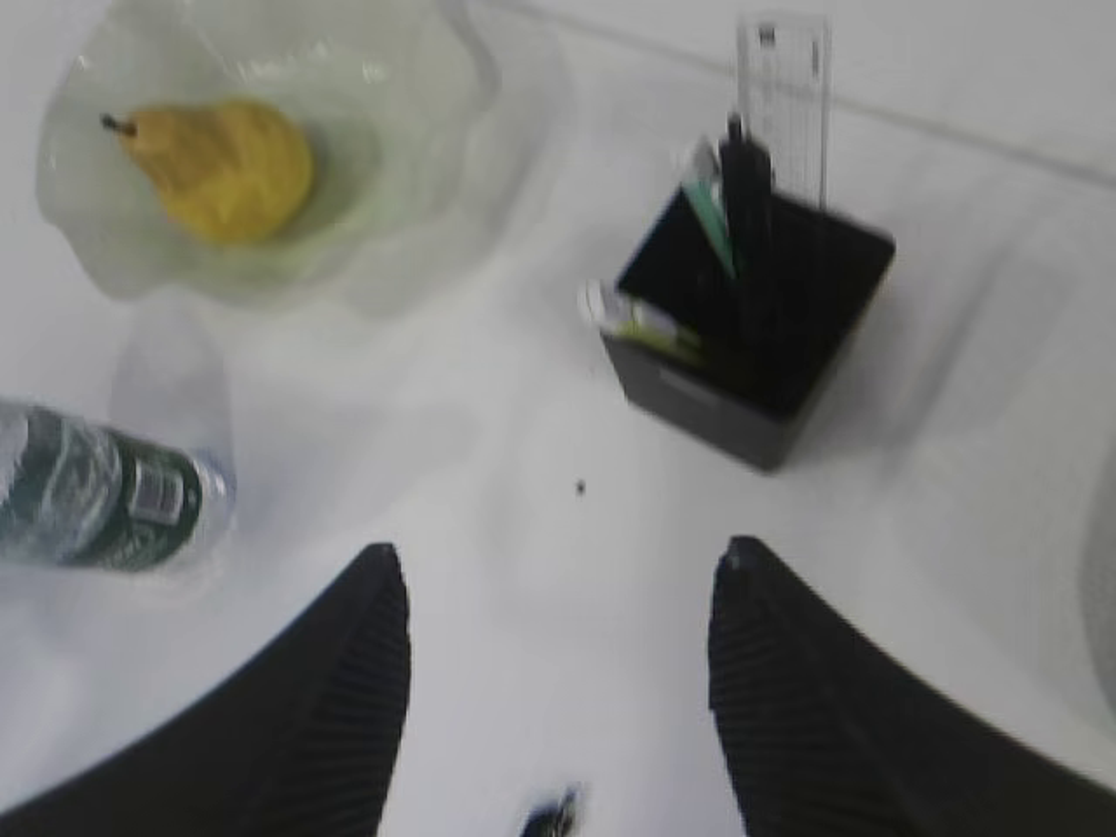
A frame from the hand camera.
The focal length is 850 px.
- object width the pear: 7.7 cm
